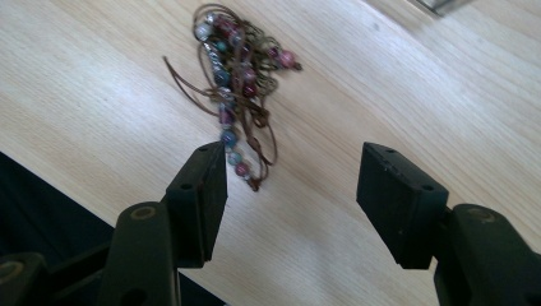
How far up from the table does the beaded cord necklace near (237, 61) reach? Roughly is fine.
0.02 metres
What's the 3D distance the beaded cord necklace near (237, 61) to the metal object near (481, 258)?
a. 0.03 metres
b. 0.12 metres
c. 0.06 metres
b
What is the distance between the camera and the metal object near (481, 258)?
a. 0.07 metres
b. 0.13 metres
a
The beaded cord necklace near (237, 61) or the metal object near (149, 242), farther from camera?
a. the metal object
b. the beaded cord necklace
b
